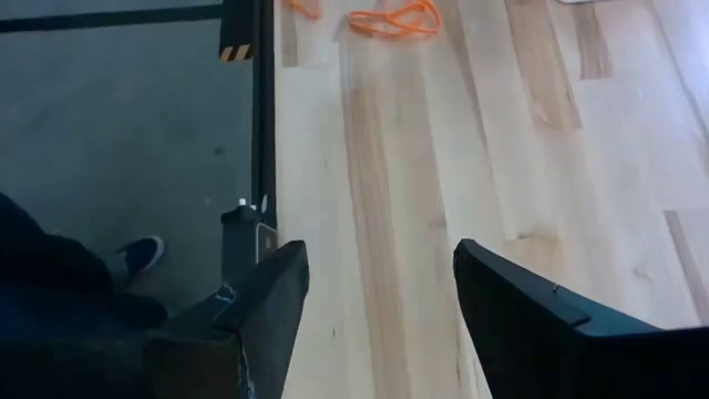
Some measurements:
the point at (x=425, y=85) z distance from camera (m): 0.336
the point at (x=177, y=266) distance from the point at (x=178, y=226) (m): 0.127
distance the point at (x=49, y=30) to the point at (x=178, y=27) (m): 0.530
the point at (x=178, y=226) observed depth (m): 1.157
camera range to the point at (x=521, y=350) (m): 0.073
